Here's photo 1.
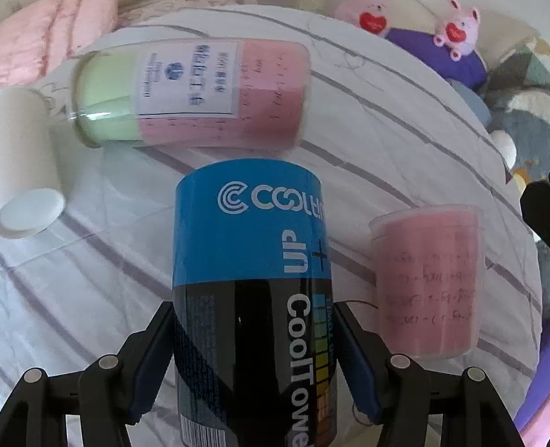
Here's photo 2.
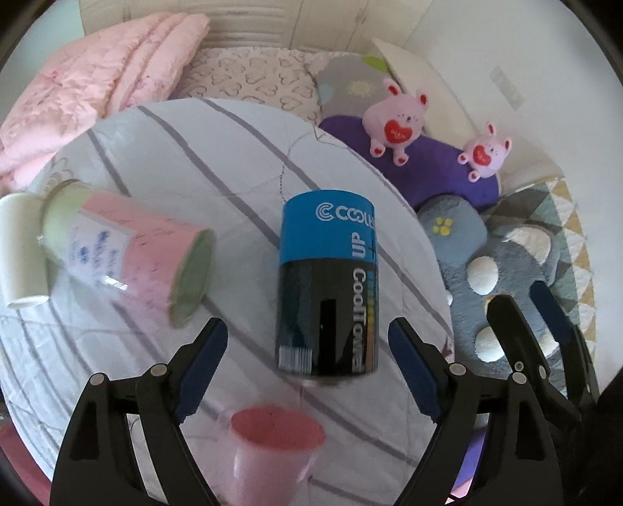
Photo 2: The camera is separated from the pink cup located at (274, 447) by ninety-six millimetres.
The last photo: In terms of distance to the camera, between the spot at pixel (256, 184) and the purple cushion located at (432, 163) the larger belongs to the purple cushion located at (432, 163).
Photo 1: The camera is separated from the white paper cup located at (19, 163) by one hundred three millimetres.
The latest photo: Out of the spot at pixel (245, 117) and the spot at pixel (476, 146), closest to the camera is the spot at pixel (245, 117).
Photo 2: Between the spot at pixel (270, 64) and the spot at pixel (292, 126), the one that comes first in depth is the spot at pixel (292, 126).
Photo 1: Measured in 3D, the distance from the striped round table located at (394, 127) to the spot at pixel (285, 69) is one hundred fourteen millimetres.
